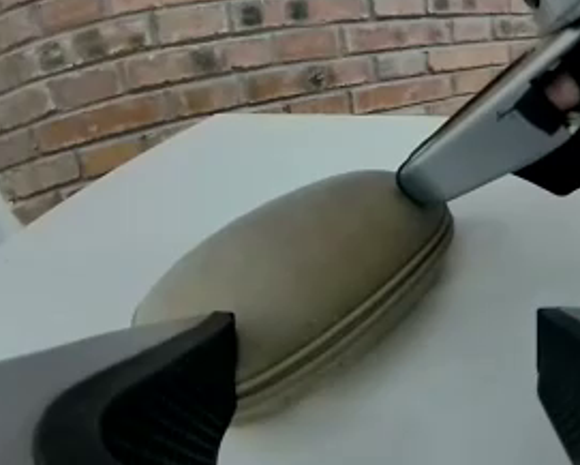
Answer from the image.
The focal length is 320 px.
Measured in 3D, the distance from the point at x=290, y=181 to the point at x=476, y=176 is 19.8 cm.
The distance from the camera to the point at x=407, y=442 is 11.2 cm.
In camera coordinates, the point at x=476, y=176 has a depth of 11.4 cm.
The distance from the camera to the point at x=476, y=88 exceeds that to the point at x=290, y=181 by 29.4 cm.
